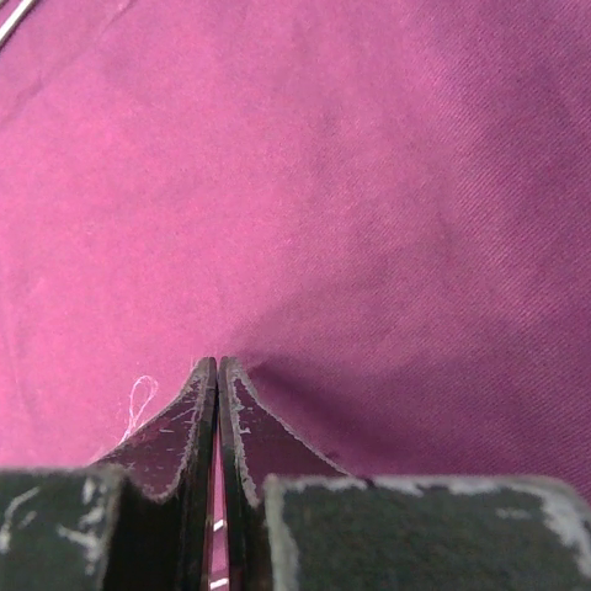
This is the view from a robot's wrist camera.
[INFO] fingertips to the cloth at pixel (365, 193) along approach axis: 2.1 centimetres
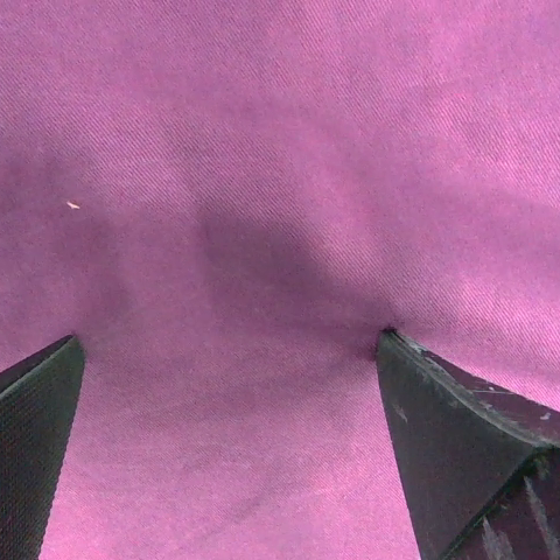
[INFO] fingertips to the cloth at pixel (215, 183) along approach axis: 2.9 centimetres
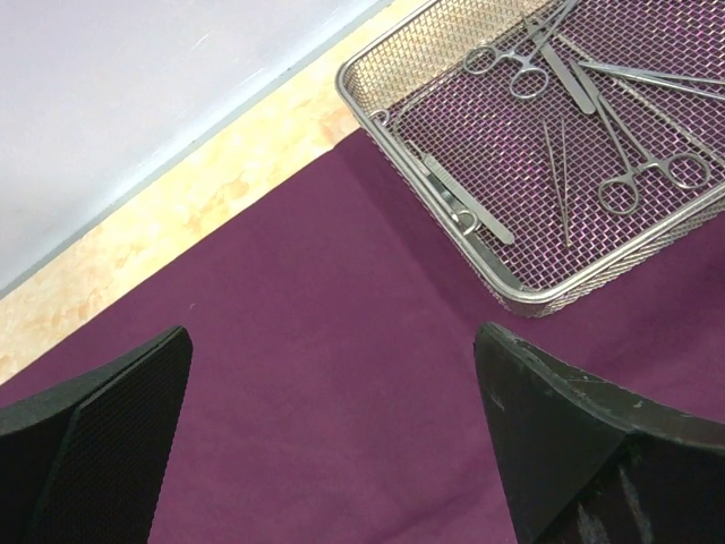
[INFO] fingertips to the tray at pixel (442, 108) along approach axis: 29.8 centimetres
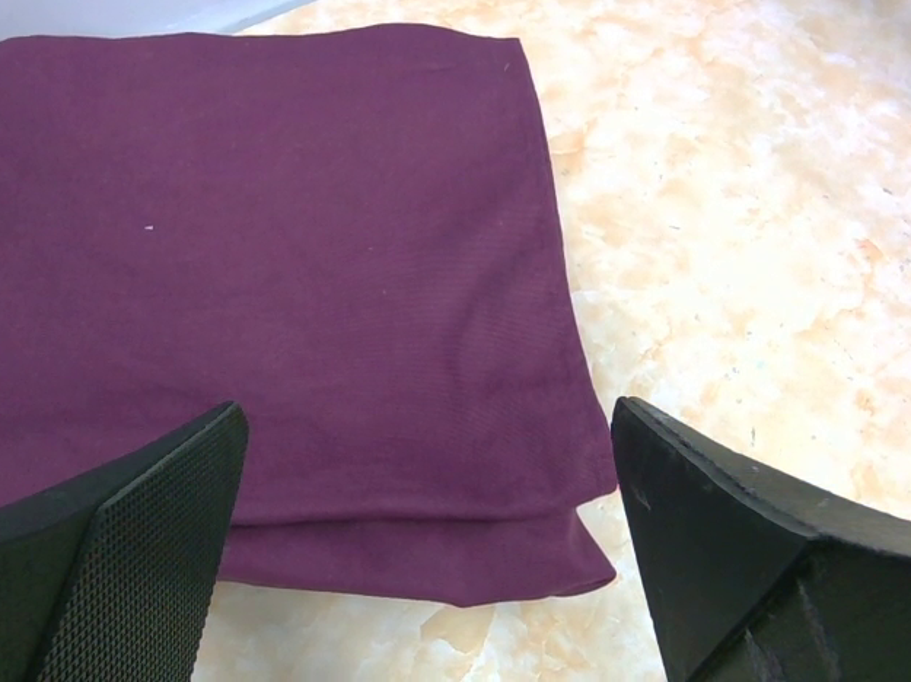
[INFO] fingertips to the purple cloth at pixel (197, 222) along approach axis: 18.7 centimetres
